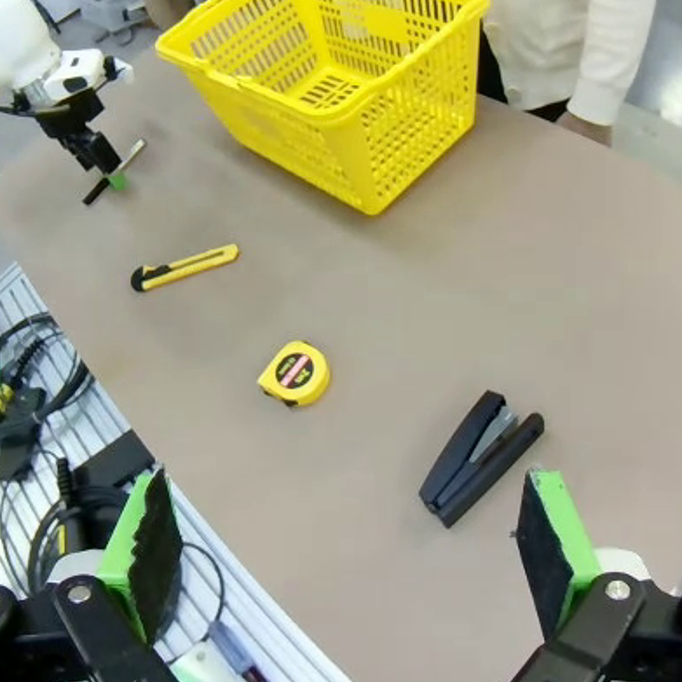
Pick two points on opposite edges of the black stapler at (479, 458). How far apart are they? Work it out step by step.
Actual size: about 5.1 cm
Edges: (453, 436), (500, 476)
Size in pixels = sqrt((500 - 453)^2 + (476 - 436)^2) = 62 px
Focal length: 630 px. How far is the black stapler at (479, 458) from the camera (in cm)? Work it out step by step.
Depth = focal length * actual size / size in pixels = 630 * 5.1 / 62 = 51.8 cm
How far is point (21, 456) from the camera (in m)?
0.83
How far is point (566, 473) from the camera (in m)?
0.50
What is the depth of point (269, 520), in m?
0.55
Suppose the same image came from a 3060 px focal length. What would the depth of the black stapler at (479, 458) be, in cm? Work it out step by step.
Depth = focal length * actual size / size in pixels = 3060 * 5.1 / 62 = 251.7 cm
